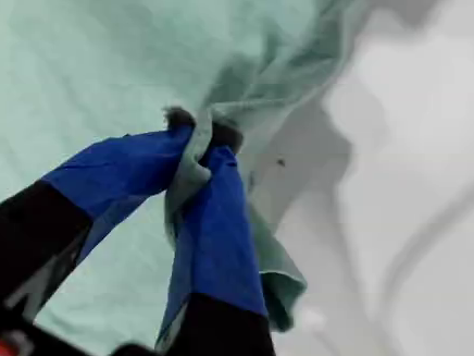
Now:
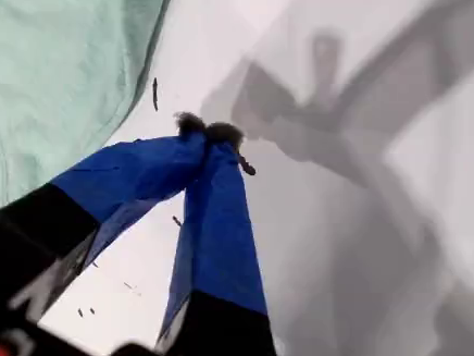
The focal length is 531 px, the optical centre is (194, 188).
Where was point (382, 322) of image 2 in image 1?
out of view
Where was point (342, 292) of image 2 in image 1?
out of view
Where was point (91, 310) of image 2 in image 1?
out of view
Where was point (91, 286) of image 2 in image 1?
out of view
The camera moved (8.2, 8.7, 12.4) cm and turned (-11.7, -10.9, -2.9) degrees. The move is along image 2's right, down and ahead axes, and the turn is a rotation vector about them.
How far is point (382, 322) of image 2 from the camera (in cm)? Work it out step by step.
Same point in image 1: out of view, so can't triangulate
Depth by eye ≈ 16.5 cm
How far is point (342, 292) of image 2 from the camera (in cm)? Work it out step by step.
Same point in image 1: out of view, so can't triangulate
Depth by eye ≈ 17.2 cm
